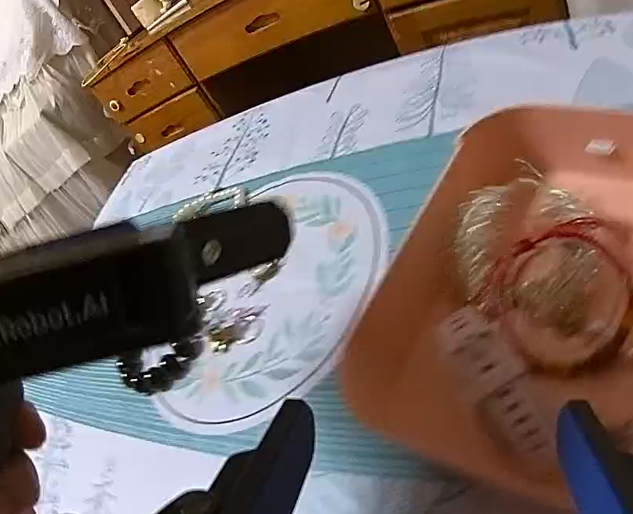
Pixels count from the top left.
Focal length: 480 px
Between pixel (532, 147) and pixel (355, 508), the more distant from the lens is pixel (532, 147).
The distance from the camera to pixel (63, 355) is 0.095 metres.
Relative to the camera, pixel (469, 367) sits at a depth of 0.147 metres.
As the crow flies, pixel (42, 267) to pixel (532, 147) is 0.236 metres.
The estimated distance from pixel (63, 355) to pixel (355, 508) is 0.151 metres.
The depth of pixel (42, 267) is 0.091 metres.
